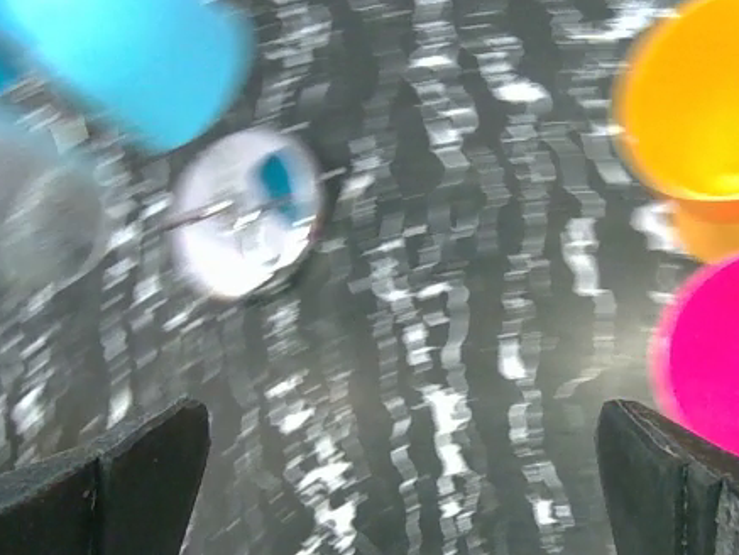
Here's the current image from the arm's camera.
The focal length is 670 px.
(1) Roughly how much farther back than the point at (340, 410) is the point at (188, 337)?
[A] 3.5 inches [B] 5.6 inches
Solution: A
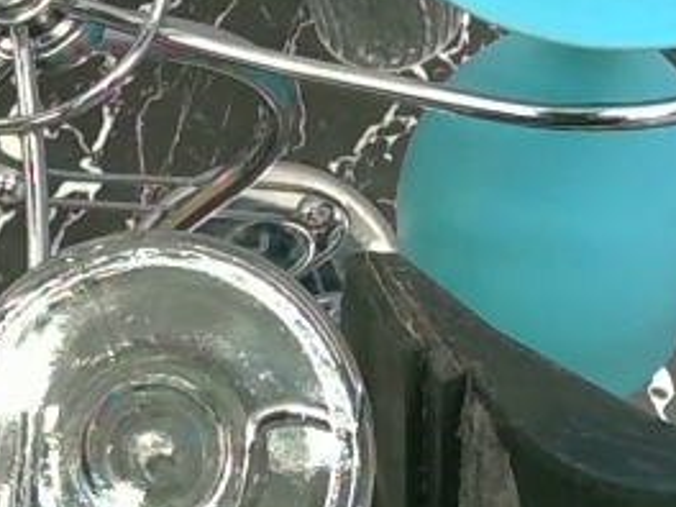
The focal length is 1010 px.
(2) Roughly how much farther back than the point at (441, 464) is the point at (221, 139)?
[A] 4.9 inches [B] 16.1 inches [C] 8.9 inches [D] 2.7 inches
Solution: B
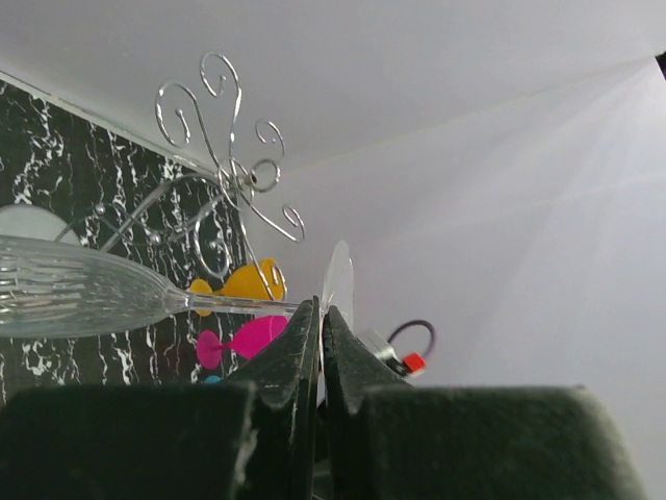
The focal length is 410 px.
(3) Roughly how much farther back than the point at (560, 132) is the point at (290, 260)?
[A] 3.4 inches [B] 11.4 inches [C] 5.1 inches [D] 7.6 inches
Solution: D
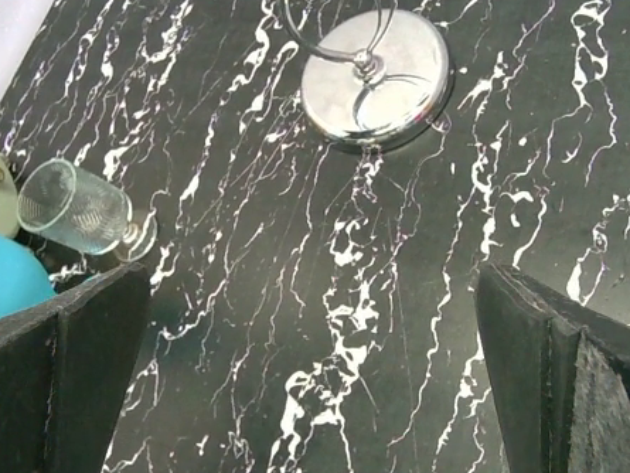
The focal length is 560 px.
(4) Roughly how much farther back than the point at (540, 363) is the point at (204, 140)?
[A] 18.9 inches [B] 11.7 inches
Solution: A
